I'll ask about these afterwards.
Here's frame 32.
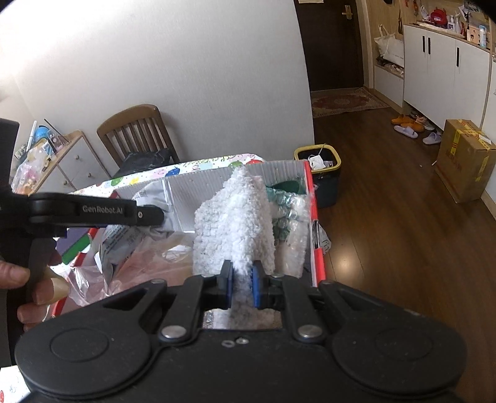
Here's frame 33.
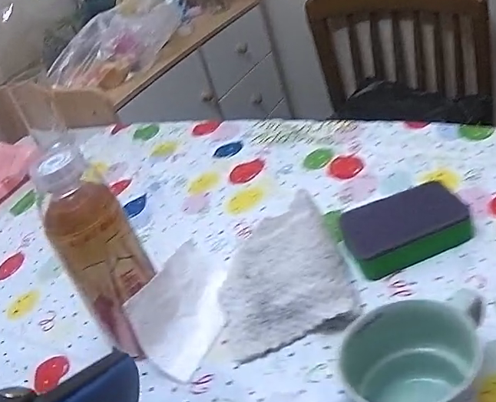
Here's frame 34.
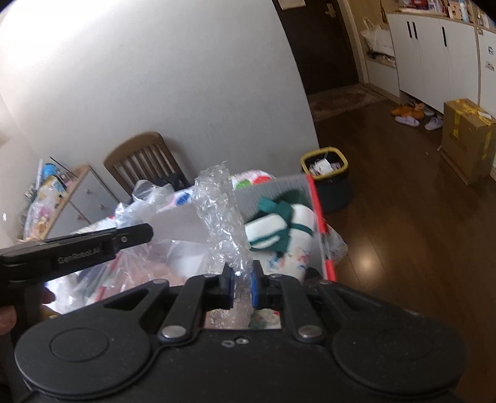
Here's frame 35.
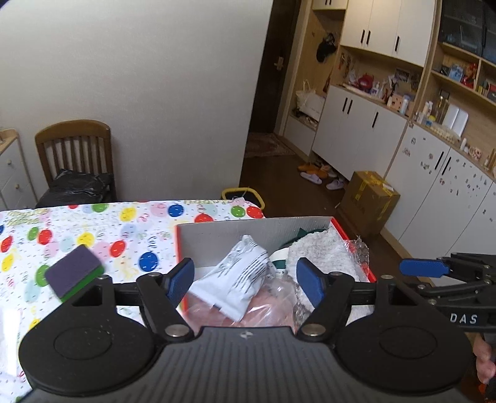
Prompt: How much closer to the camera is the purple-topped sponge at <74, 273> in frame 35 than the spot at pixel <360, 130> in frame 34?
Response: 139.4 centimetres

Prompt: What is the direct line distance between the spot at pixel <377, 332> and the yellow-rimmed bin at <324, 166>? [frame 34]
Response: 120.3 centimetres

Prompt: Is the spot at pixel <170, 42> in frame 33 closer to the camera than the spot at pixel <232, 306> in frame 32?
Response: no

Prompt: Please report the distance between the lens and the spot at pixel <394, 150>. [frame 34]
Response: 138.8 centimetres

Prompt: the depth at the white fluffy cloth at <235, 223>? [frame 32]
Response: 13.9 centimetres

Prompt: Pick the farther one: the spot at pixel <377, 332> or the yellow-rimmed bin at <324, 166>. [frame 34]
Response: the yellow-rimmed bin at <324, 166>

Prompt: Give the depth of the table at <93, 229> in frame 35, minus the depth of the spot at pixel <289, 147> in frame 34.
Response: -80.6 centimetres

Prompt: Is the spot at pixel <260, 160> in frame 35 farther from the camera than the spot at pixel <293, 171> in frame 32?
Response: yes

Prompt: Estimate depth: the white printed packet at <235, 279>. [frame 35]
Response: 26.4 centimetres

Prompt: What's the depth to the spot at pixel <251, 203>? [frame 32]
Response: 14.7 centimetres

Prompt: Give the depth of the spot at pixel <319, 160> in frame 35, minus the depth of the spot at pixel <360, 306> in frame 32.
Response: 245.1 centimetres

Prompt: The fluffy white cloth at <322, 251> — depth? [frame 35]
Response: 31.3 centimetres

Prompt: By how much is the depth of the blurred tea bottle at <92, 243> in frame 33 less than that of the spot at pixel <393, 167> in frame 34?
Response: 85.7 centimetres

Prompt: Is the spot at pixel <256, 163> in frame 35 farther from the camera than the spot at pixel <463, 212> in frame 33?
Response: yes

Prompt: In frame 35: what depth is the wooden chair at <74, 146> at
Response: 88.6 centimetres

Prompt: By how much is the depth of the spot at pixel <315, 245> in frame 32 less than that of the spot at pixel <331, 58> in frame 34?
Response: 193.4 centimetres

